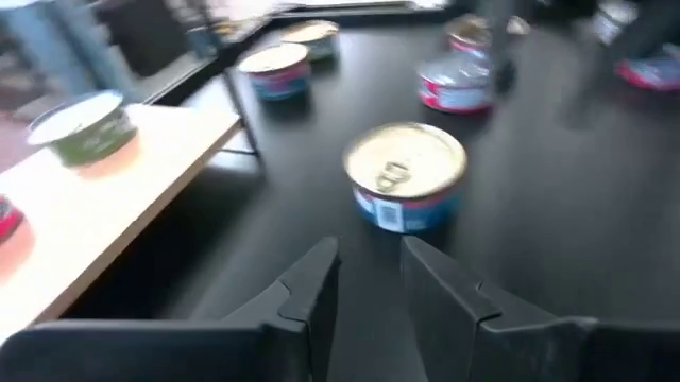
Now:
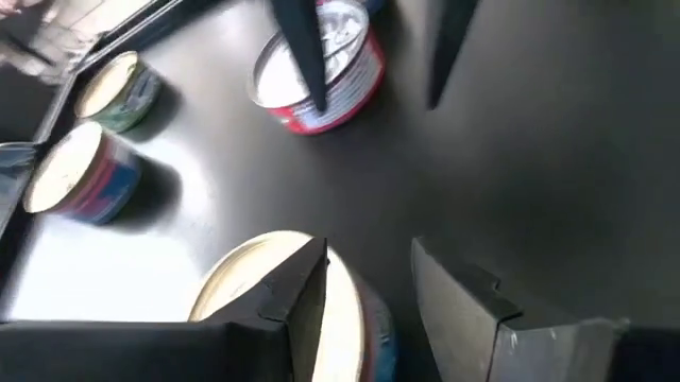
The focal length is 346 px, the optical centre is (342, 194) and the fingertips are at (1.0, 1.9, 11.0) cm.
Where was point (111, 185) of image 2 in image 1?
[294, 81]
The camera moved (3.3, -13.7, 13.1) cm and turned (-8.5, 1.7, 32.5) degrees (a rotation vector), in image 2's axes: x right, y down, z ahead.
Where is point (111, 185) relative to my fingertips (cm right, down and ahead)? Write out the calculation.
Match in image 1: (294, 81)
Lens distortion: small
Corrected for the turn = (294, 81) rotated by (8.5, -1.7, -32.5) degrees = (210, 73)
Shift in y = 73 - 185 = -112 px
Pixels from centre = 73 - 194 = -121 px
Depth = (focal length · move down - pixels from centre · move ahead) / shift = (346 · (-13.7) - (-121) · 13.1) / (-112) = (-4740.2 - (-1585.1)) / (-112) = -3155.1 / (-112) = 28.2 cm
Right of the camera ≈ -19.2 cm
Down from the camera ≈ -0.7 cm
From the fingertips = (right, down, depth) - fingertips = (-19.2, -0.7, 28.2) - (1.0, 1.9, 11.0) = (-20.2, -2.6, 17.2) cm
Between the fingers? no
